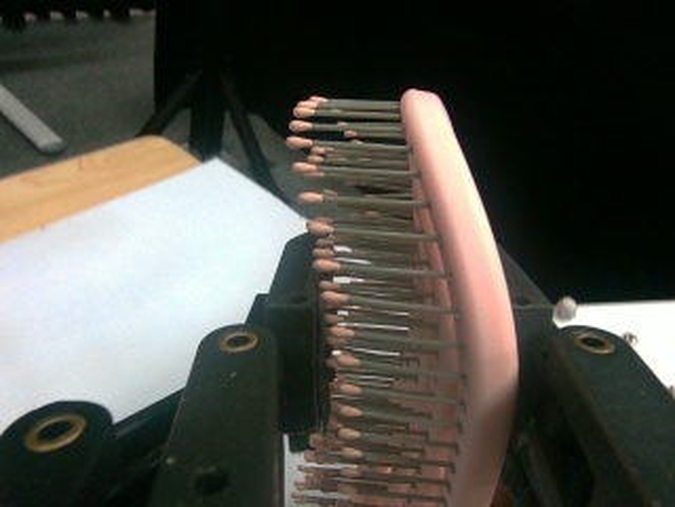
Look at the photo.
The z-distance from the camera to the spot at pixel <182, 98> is 1.38 m.
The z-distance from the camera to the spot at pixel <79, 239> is 0.39 m.
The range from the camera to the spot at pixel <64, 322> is 0.33 m.
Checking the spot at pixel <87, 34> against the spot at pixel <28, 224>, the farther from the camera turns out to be the spot at pixel <87, 34>.
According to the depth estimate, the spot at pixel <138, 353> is 0.33 m from the camera.
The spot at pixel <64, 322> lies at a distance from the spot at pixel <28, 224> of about 0.14 m.
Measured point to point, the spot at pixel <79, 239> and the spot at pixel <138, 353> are 0.13 m apart.
